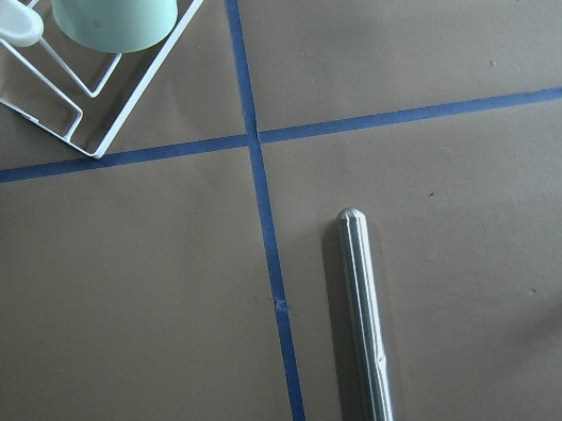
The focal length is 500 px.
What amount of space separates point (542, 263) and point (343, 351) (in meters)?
0.178

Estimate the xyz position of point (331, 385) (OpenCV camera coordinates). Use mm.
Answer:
(40, 137, 385)

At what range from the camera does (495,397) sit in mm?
393

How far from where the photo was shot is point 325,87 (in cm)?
40.1

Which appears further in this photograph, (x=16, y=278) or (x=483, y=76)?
(x=483, y=76)

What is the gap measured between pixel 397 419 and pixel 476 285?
0.406ft

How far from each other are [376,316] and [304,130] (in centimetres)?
15.6

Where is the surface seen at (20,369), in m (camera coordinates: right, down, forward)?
(-0.198, 0.121, 0.371)

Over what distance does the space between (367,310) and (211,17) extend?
0.261 metres

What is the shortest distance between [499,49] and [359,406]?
312mm

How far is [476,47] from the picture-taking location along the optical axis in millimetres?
411

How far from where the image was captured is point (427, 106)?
1.330ft

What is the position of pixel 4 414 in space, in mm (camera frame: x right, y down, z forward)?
(-209, 154, 368)

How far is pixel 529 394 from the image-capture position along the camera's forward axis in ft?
1.296

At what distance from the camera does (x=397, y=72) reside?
405 millimetres

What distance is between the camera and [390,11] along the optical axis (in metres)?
0.408

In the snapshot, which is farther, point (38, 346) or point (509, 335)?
point (509, 335)

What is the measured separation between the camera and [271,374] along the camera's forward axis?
1.256 feet

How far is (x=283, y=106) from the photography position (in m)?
0.398

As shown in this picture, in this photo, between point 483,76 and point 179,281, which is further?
point 483,76

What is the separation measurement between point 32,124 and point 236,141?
0.158 m
